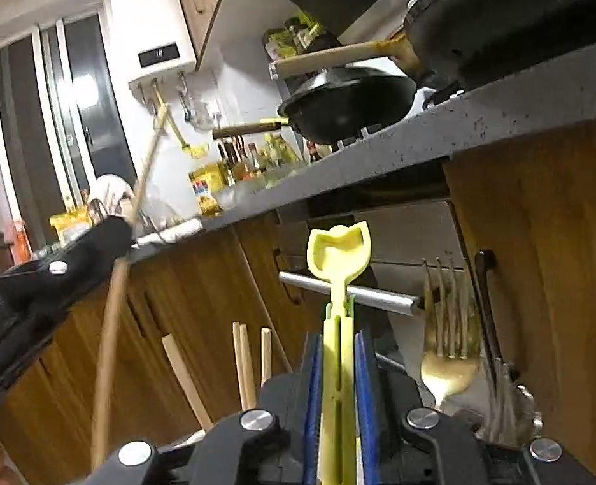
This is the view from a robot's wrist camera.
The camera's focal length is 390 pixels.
which is deeper point 72,416 or point 512,369 point 72,416
Distance from camera to point 518,465: does it exceed 0.1 m? True or false? false
Give me the depth of point 180,257. (Unit: m) 1.290 m
Find the depth of point 396,116. (Unit: m) 0.941 m
Any idea how far point 396,116 is from point 512,369 in m? 0.744 m
Quick one: point 347,92 nearer the lens than point 162,289? True or false? true
